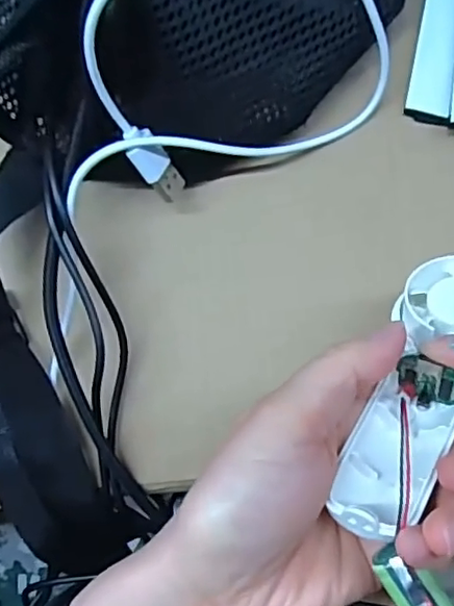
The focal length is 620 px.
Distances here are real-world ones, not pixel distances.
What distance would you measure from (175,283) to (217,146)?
0.202 ft

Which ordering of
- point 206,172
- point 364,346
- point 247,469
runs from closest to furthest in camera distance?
point 247,469
point 364,346
point 206,172

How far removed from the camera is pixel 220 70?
250mm

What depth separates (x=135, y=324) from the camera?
28.7 cm

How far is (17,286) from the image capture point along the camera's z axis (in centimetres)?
29.4

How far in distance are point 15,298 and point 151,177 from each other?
0.282ft

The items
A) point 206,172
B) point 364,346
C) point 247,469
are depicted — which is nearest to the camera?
point 247,469

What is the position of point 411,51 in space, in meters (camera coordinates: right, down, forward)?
(0.079, -0.103, 0.274)

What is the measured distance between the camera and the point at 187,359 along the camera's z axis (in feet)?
0.936

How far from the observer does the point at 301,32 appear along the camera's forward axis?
0.823 ft

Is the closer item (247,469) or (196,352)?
(247,469)

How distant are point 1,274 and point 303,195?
138 millimetres

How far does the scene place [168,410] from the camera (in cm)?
28.3

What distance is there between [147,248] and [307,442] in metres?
0.144

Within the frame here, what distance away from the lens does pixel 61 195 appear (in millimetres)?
259

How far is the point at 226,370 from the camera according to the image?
28.4cm

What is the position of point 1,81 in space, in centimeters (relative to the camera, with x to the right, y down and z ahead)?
(-9.2, -8.9, 28.2)

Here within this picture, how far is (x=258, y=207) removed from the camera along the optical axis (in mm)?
288

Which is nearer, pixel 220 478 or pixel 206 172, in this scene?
pixel 220 478

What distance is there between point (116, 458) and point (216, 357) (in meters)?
0.064

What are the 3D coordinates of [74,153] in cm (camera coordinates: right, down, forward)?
(-5.9, -5.6, 26.0)

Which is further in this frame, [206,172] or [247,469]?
[206,172]
